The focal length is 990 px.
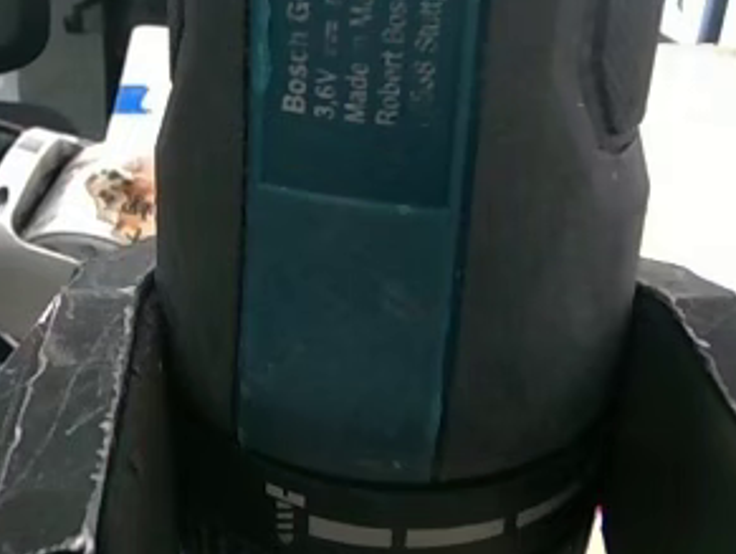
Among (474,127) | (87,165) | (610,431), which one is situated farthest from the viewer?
(87,165)

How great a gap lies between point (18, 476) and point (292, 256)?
0.072 feet

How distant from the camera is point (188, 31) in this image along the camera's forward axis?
65 millimetres

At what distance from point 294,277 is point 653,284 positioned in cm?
3.1

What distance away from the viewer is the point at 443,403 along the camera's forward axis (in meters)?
0.070

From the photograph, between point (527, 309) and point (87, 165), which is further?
point (87, 165)

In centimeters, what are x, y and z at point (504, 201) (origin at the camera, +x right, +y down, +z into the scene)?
(0.9, -0.5, 6.4)

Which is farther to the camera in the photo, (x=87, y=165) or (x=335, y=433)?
(x=87, y=165)

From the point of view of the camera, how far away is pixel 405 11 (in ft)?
0.195

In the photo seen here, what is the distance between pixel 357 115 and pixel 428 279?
0.039 feet

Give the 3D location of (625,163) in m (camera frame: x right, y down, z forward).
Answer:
(0.017, -0.008, 0.067)

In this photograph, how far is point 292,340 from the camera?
0.069 metres

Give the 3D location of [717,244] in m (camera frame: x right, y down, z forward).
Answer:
(0.155, -0.015, 0.448)

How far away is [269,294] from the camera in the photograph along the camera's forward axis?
0.068m

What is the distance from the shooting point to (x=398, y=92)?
0.201 ft

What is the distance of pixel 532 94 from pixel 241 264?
0.023m

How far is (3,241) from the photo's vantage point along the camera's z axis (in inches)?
10.26

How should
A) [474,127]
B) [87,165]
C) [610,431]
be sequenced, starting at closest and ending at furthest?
[474,127] → [610,431] → [87,165]

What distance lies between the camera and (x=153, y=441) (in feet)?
0.239

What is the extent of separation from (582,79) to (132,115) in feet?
1.523

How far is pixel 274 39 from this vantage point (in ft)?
0.202

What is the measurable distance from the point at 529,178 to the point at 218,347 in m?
0.025

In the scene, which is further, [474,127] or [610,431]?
[610,431]
